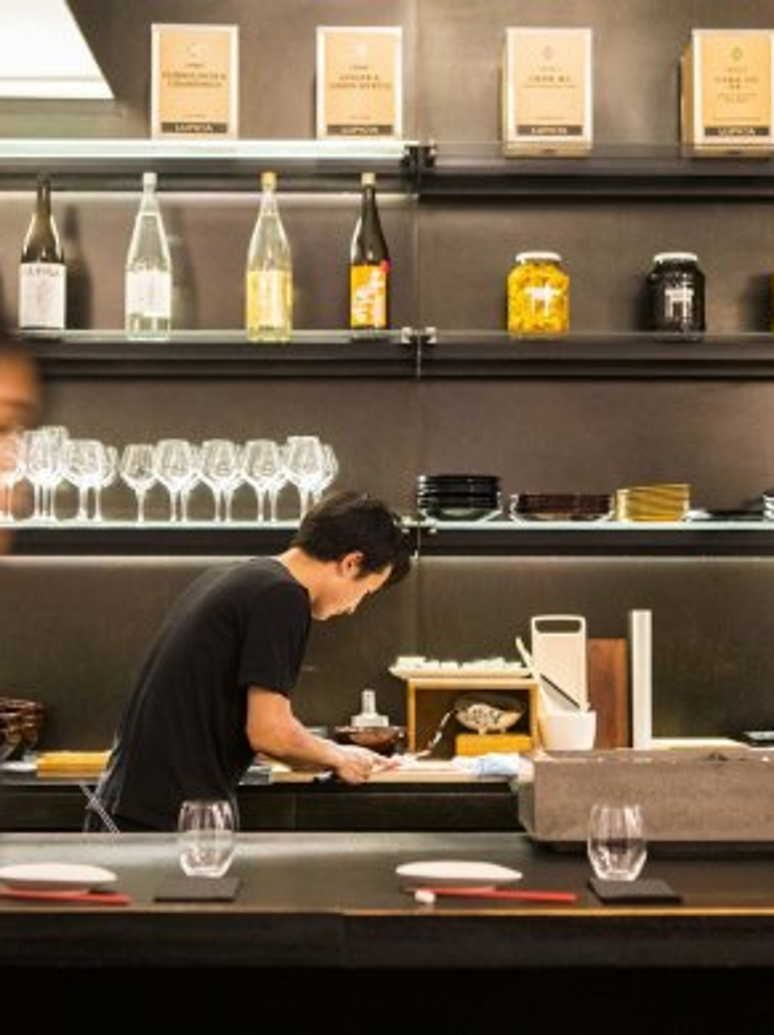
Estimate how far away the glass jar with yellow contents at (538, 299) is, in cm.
421.5
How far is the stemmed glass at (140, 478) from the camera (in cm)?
410.2
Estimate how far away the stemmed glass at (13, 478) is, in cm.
408.6
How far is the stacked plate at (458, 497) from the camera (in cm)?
408.6
